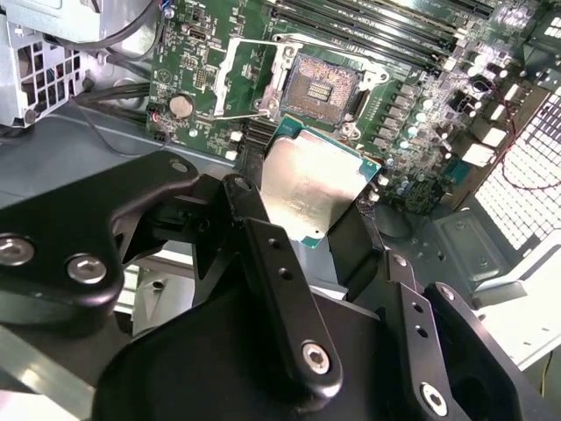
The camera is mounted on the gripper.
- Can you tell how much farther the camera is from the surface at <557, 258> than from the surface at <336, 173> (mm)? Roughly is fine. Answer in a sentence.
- Along the optical axis, the surface at <557, 258> is offset behind the surface at <336, 173> by 86 mm.
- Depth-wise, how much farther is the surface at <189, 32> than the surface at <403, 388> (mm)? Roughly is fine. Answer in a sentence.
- Taking the surface at <403, 388> as the reference, the surface at <189, 32> is farther away by 206 mm.
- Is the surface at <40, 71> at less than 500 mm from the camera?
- Yes.
